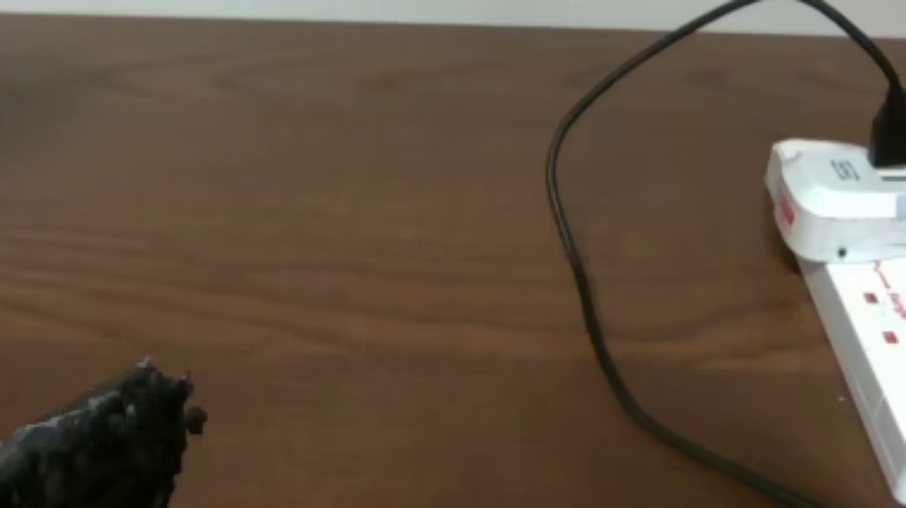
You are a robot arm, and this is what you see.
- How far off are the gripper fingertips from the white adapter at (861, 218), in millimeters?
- 270 millimeters
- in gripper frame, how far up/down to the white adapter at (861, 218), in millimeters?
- 93 millimeters down
